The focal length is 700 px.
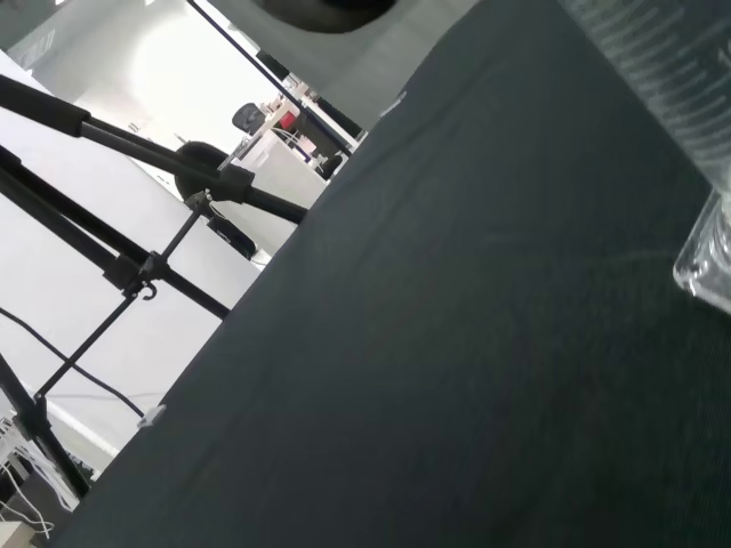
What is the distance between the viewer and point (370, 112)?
223.9 centimetres

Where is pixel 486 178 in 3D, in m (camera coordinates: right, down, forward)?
(0.058, -0.048, 0.344)

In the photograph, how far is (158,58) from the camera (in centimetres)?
590.2

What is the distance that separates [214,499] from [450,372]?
0.149 m

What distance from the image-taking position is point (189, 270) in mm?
2480

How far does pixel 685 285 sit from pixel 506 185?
152mm

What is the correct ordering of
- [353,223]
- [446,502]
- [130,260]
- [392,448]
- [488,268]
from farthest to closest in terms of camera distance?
[130,260] → [353,223] → [488,268] → [392,448] → [446,502]

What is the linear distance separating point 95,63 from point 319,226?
582.7 centimetres

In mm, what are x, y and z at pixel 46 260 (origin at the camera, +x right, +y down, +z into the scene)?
(-985, -44, 2152)

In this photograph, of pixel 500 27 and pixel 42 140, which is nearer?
pixel 500 27

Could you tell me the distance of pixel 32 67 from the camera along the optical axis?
5.539 metres

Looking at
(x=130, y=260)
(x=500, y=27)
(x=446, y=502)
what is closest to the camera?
(x=446, y=502)

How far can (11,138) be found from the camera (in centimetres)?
226.0

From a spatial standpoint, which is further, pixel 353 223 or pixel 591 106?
pixel 353 223

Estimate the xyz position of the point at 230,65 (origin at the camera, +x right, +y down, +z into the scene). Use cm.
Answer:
(-120.2, -182.2, 608.7)

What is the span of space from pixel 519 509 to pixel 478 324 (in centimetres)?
8.8

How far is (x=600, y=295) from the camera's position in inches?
7.66

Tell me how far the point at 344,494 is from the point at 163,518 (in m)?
0.167

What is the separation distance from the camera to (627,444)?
0.483 feet

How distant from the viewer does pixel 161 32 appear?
5.926 metres

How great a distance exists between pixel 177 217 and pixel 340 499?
2.384 metres

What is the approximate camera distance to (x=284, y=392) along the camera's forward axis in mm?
349

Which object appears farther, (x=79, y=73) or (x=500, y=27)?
(x=79, y=73)
